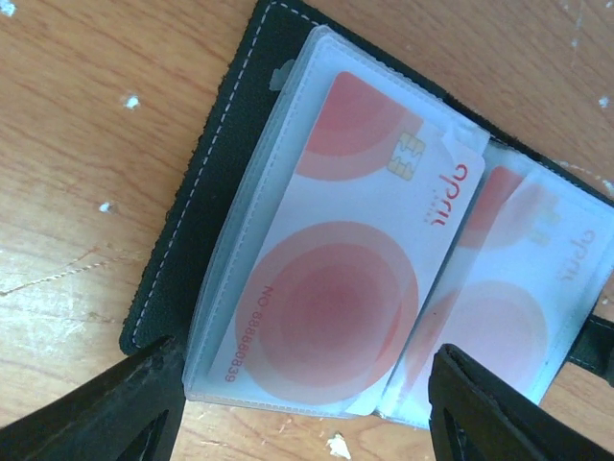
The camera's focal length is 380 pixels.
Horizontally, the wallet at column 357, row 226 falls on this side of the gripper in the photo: right
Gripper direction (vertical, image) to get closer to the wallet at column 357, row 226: up.
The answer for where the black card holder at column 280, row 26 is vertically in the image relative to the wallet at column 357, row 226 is up.
